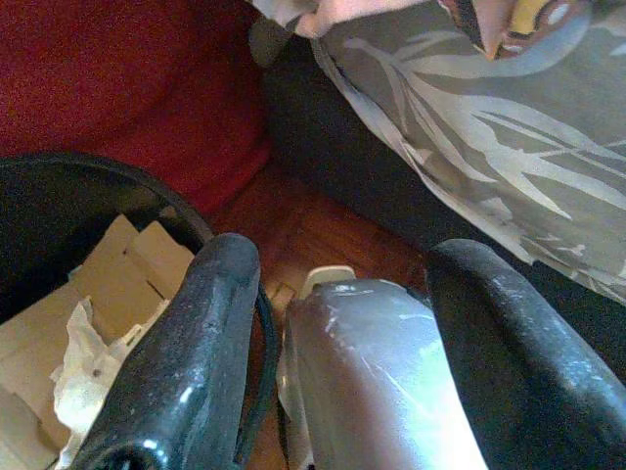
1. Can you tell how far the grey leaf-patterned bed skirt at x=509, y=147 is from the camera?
About 27.3 centimetres.
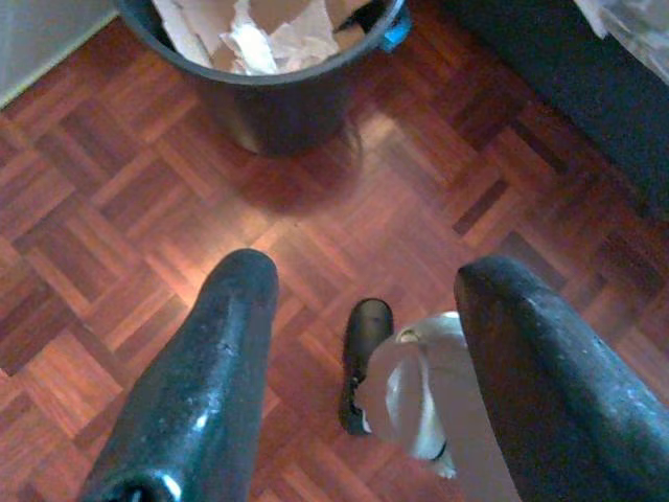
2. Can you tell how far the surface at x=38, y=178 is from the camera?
About 66.0 centimetres.
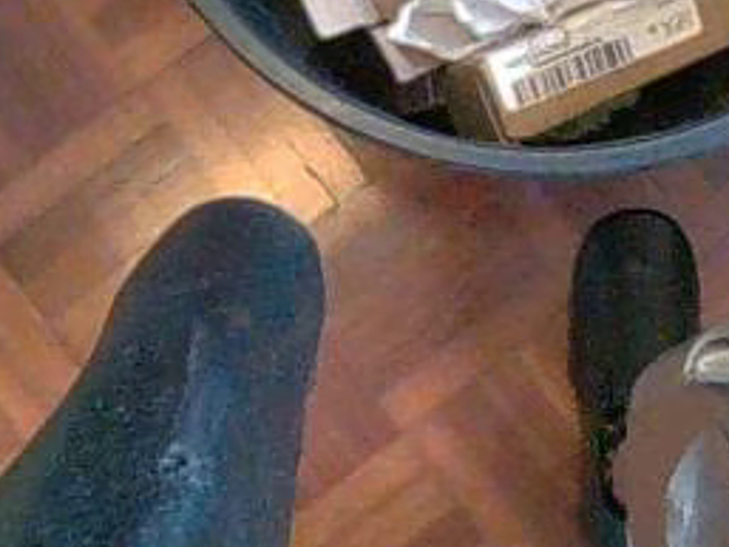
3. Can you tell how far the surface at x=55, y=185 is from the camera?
About 68.2 centimetres.
